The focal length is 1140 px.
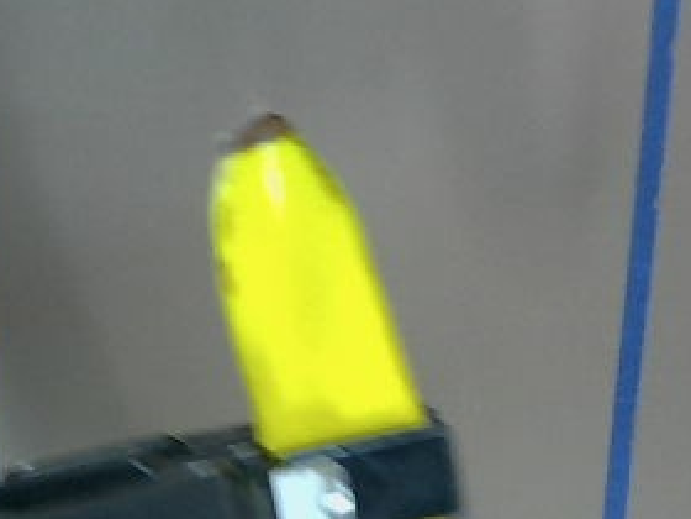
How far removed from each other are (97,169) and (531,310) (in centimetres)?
25.3

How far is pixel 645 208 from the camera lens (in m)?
0.44

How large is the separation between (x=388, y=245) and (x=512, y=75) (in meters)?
0.09

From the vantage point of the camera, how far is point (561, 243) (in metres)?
0.46

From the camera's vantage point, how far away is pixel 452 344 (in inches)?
19.63

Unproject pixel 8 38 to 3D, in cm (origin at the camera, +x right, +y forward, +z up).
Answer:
(-18.0, 62.6, 11.7)

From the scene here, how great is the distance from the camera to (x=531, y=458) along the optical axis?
1.590ft

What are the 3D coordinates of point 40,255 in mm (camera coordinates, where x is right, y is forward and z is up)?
(-169, 637, 2)

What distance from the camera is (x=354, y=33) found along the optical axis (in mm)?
505

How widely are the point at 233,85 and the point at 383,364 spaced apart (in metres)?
0.30

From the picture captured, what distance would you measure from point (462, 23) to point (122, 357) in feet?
0.87

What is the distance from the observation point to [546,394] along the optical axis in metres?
0.48

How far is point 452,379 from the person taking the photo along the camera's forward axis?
501 mm

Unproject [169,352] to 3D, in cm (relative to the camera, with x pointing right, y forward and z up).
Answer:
(-9.2, 59.4, -4.9)

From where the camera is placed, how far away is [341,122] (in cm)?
51.5

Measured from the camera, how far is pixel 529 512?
0.49 m

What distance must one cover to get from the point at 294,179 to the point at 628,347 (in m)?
0.24
